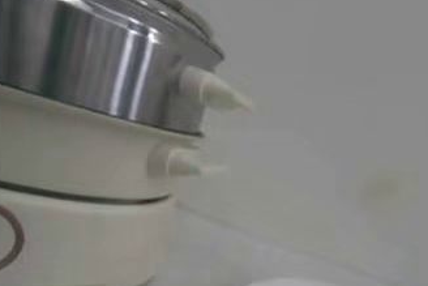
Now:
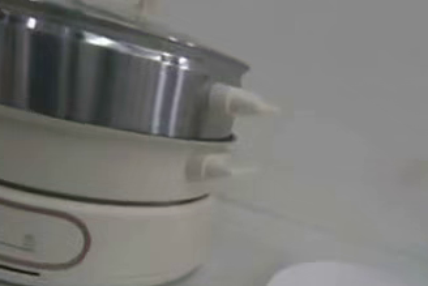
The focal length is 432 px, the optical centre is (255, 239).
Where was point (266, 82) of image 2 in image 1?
[232, 86]
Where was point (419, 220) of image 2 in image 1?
[382, 240]
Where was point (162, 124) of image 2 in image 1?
[123, 105]
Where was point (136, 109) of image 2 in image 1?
[93, 81]
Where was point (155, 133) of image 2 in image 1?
[114, 115]
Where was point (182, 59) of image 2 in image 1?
[152, 30]
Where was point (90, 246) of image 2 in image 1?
[23, 246]
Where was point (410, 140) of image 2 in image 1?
[377, 157]
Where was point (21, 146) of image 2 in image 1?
out of view
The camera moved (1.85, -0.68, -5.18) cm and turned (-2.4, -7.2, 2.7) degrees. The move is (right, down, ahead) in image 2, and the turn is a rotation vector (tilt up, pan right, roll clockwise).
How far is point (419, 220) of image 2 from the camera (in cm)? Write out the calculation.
In image 1: (382, 240)
Lens distortion: small
With the camera's turn undone = (382, 240) rotated by (2.4, 7.2, -2.7) degrees = (443, 214)
Parallax in x = 443 − 419 = 24 px
Pixels from centre = 443 − 255 = 188 px
Depth = (focal length × move right − pixels from centre × move ahead) ÷ parallax = (432 × 1.85 − 188 × (-5.18)) ÷ 24 = (799.2 − (-973.84)) ÷ 24 = 1773.04 ÷ 24 = 73.9 cm
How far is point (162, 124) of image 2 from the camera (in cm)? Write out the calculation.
In image 1: (123, 105)
Lens distortion: small
With the camera's turn undone = (123, 105) rotated by (2.4, 7.2, -2.7) degrees = (173, 94)
Parallax in y = 94 − 124 = -30 px
Pixels from centre = 94 − 239 = -145 px
Depth = (focal length × move down − pixels from centre × move ahead) ÷ parallax = (432 × (-0.68) − (-145) × (-5.18)) ÷ (-30) = (-293.76 − 751.1) ÷ (-30) = -1044.86 ÷ (-30) = 34.8 cm
